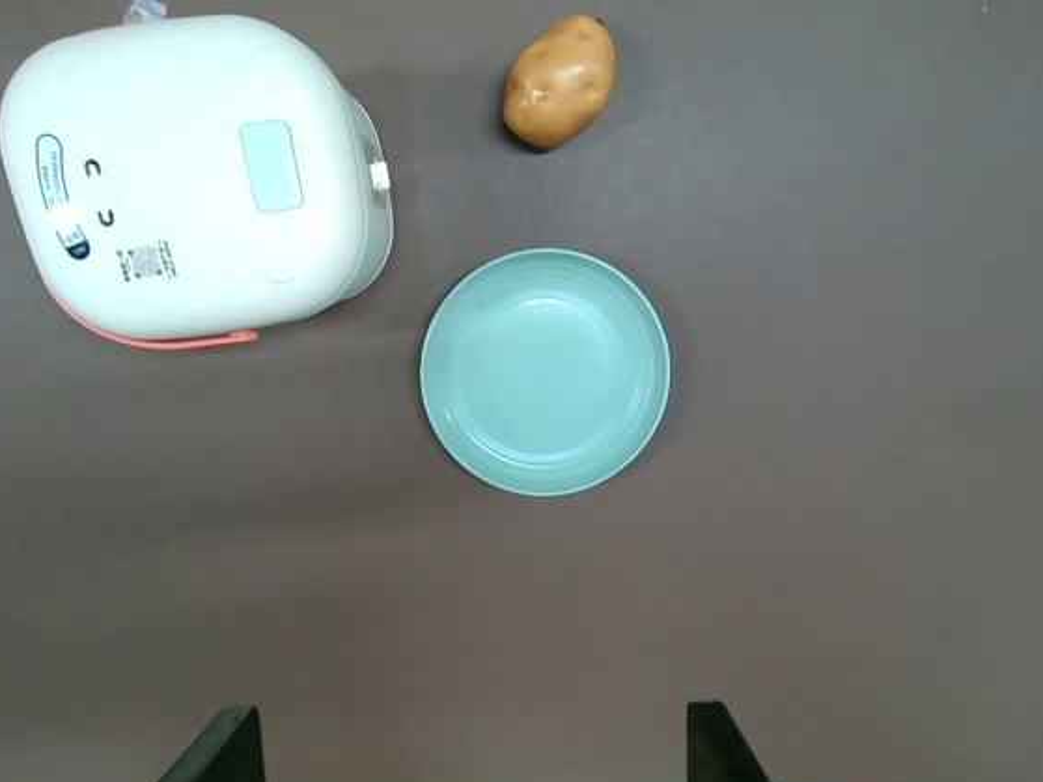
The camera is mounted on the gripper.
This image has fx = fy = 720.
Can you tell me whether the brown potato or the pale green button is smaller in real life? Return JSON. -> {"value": "pale green button"}
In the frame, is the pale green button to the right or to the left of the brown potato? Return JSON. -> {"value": "left"}
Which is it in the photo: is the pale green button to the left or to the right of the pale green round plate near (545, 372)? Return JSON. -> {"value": "left"}
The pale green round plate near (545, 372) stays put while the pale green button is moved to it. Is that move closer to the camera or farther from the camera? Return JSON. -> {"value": "farther"}
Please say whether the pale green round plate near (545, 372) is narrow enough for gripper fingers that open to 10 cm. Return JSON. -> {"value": false}
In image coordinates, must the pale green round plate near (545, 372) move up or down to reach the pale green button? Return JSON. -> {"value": "up"}
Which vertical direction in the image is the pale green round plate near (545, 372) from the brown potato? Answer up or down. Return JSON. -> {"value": "down"}
